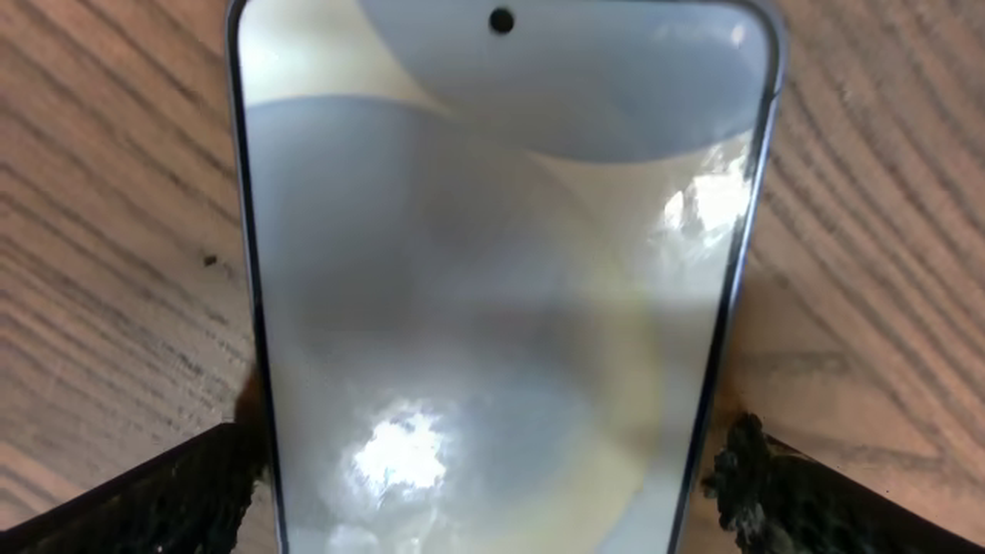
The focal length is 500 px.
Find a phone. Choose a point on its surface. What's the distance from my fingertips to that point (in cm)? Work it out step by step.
Where the fingertips would meet: pixel (489, 454), depth ≈ 9.5 cm
Phone: pixel (500, 153), depth ≈ 7.3 cm
Forward = object depth − fingertip depth = 7.3 − 9.5 = -2.2 cm
Right of the fingertips ≈ 0.2 cm
Down from the fingertips ≈ -5.2 cm
Straight-line distance = √(forward² + right² + down²) = √((-2.2)² + 0.2² + (-5.2)²) = 5.6 cm
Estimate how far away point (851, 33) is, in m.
0.07
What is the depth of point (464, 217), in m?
0.07
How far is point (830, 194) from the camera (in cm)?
8.1
